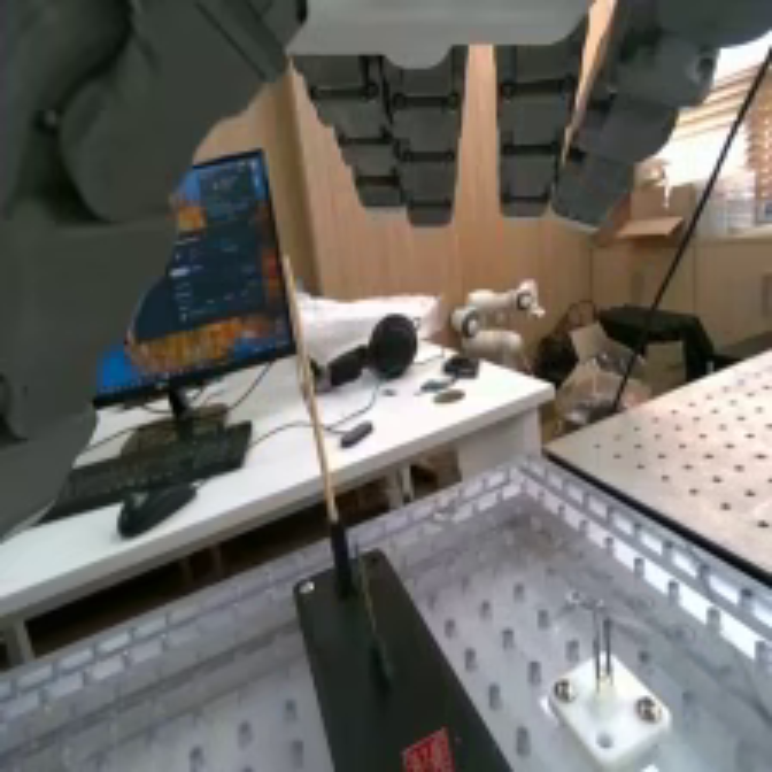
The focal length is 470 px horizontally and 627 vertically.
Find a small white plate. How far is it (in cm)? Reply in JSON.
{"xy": [611, 715], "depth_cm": 21.1}
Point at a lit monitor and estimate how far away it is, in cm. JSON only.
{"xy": [198, 277], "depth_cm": 95.5}
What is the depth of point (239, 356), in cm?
97.2
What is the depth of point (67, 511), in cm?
73.9
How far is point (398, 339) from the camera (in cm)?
101.0
